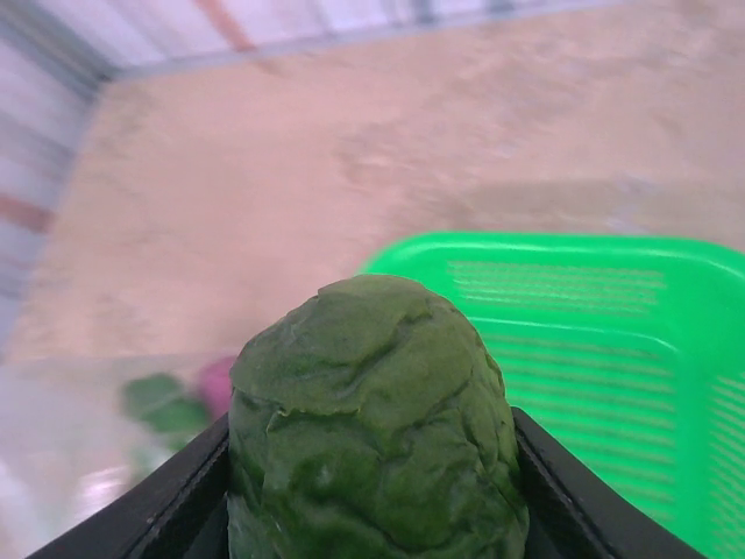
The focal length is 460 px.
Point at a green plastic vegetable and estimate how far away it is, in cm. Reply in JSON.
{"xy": [374, 447], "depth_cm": 6.6}
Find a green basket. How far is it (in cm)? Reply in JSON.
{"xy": [614, 334], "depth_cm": 33.9}
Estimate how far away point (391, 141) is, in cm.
47.5
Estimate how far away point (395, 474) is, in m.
0.07
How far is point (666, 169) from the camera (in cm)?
36.5
